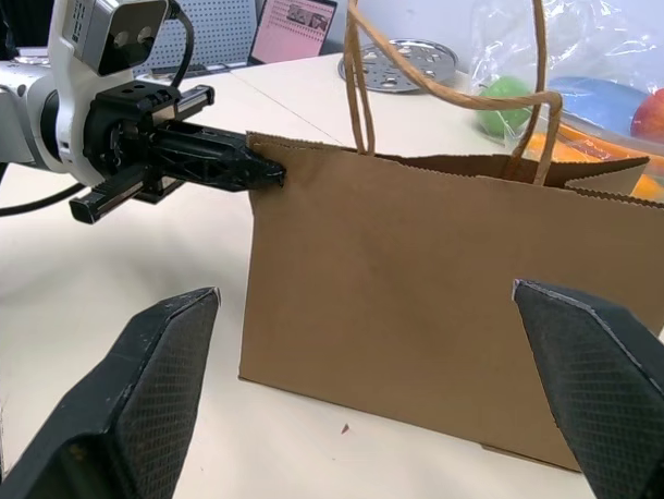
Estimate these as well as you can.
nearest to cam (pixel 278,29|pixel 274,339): Pixel 274,339
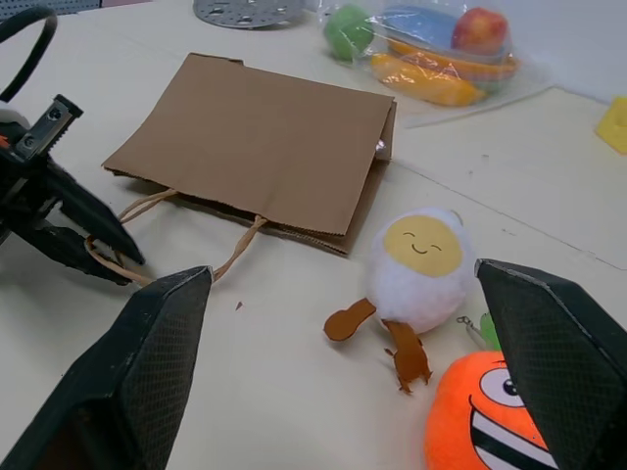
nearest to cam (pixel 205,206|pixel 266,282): Pixel 266,282
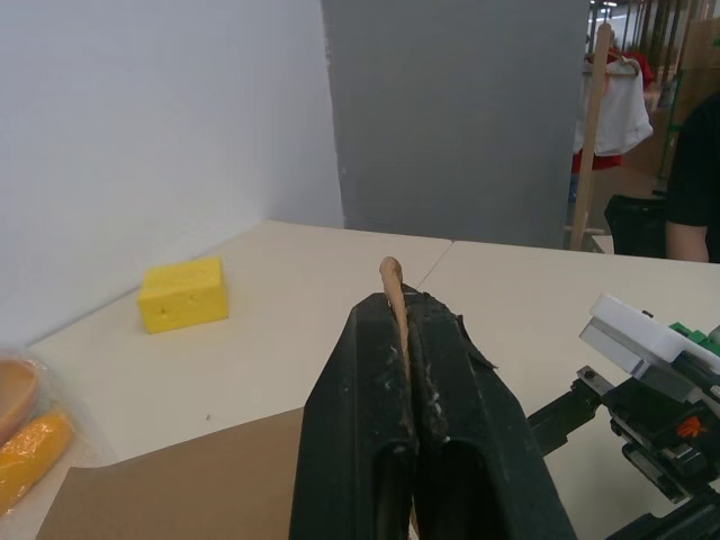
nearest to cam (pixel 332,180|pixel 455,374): Pixel 455,374
